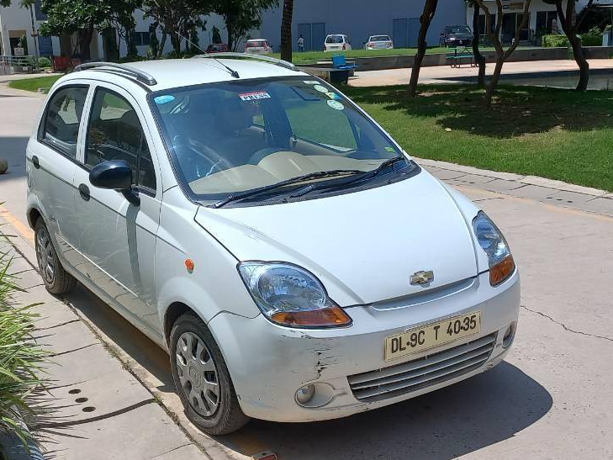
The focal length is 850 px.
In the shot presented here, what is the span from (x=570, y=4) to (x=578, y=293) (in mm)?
11589

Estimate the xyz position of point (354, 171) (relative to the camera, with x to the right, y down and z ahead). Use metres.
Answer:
(0.27, -0.33, 4.87)

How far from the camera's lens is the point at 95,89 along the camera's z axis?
553 centimetres

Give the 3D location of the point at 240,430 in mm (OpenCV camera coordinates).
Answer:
(-342, 1046, 4398)

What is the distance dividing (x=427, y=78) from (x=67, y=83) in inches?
856

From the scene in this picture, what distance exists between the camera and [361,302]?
3858mm

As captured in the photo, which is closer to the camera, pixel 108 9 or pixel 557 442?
pixel 557 442

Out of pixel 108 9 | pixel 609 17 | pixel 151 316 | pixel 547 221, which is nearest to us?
pixel 151 316

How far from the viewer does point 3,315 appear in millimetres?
4254

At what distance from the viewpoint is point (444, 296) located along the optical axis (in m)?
4.06

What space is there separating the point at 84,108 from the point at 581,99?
11.2 meters

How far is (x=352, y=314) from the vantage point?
3835 mm

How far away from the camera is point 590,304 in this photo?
19.8 ft

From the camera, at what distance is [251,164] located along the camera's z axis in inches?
189

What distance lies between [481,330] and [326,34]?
176 ft

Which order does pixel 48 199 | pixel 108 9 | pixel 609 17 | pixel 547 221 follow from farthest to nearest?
pixel 609 17 → pixel 108 9 → pixel 547 221 → pixel 48 199

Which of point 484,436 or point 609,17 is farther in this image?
point 609,17

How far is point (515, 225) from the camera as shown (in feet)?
26.8

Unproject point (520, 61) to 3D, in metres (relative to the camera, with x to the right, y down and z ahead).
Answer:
(9.19, -7.25, 37.49)

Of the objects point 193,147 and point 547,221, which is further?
point 547,221

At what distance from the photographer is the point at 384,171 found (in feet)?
16.3

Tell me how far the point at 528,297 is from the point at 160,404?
289 centimetres

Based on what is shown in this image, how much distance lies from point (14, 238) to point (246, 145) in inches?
170
